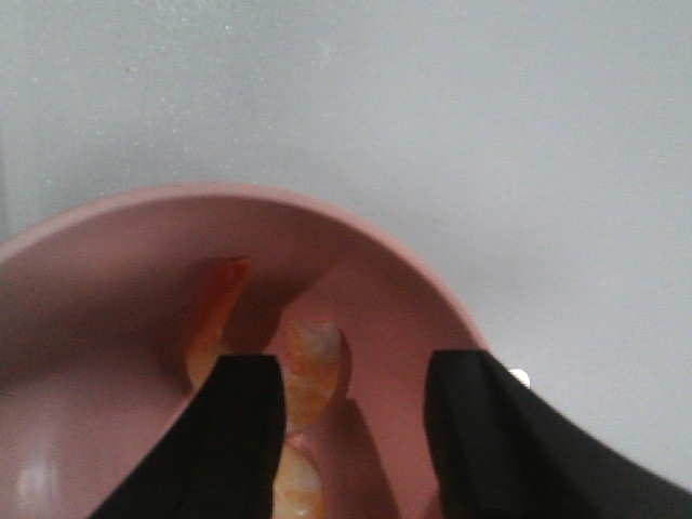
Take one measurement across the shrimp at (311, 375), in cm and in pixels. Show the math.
Real span ≈ 2.8 cm
Edges: (310, 421), (313, 323)
Apparent span = √((313 - 310)² + (421 - 323)²) = 98 px
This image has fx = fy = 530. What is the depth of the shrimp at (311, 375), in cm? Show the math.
Distance = focal length × real span / apparent span = 530 × 2.8 / 98 = 15.1 cm
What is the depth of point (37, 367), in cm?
13.8
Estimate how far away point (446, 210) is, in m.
0.16
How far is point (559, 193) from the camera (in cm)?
16.2
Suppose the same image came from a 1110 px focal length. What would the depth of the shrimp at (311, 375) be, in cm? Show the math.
Distance = focal length × real span / apparent span = 1110 × 2.8 / 98 = 31.7 cm
